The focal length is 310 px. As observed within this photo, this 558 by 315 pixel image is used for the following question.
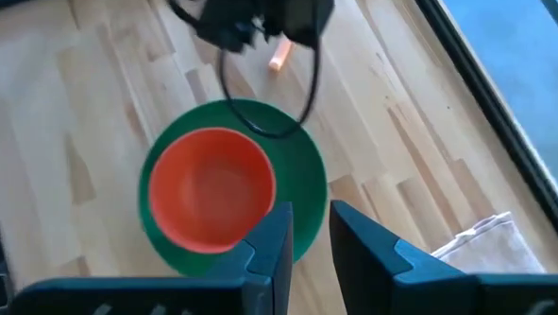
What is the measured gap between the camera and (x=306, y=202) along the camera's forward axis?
42.8 cm

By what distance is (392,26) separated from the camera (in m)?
0.515

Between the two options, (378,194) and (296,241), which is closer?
(296,241)

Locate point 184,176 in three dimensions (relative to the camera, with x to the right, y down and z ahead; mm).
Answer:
(-127, 26, 416)

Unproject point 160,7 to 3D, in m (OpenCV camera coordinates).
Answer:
(-0.200, -0.252, 0.519)

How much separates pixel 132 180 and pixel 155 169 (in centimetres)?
10.1

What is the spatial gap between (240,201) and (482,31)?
168.1 cm

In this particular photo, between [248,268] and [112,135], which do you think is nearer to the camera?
[248,268]

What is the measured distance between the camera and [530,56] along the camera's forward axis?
1.484 metres

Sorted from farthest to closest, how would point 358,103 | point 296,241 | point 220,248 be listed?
point 358,103
point 296,241
point 220,248

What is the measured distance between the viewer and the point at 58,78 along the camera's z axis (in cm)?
48.8

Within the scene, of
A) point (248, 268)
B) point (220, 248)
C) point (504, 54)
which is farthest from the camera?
point (504, 54)

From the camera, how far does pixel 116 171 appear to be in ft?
1.484

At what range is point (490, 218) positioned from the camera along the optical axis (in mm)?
432

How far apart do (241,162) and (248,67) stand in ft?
0.544

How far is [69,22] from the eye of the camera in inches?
20.14

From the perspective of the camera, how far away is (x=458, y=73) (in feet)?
1.627

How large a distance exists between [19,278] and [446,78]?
694 millimetres

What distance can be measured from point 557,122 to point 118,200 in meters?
1.828

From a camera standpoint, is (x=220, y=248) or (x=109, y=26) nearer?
(x=220, y=248)

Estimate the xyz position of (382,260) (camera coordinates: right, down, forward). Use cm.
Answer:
(2.2, 2.2, 6.4)

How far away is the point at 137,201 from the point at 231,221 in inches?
5.67

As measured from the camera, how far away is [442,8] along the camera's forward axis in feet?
1.669
